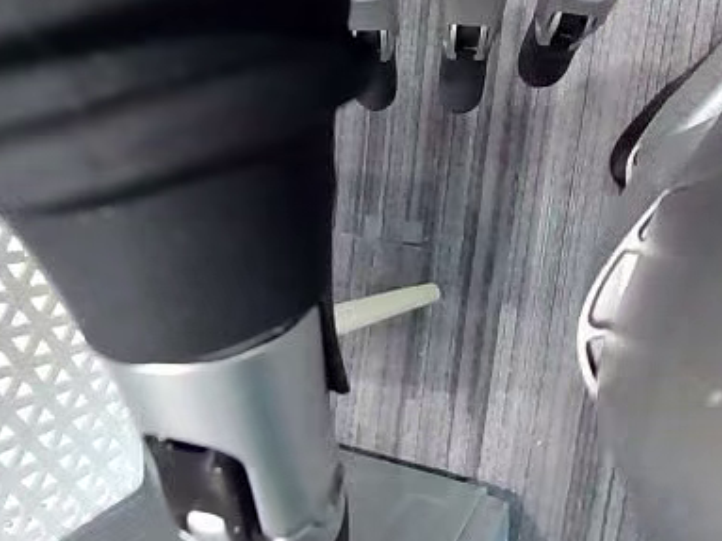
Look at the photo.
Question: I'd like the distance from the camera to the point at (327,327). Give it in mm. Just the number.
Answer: 72

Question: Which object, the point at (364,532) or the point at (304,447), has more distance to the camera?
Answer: point at (364,532)

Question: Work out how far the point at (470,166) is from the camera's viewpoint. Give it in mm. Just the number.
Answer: 608

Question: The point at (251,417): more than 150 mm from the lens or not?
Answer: no

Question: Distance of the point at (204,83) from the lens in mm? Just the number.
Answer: 48

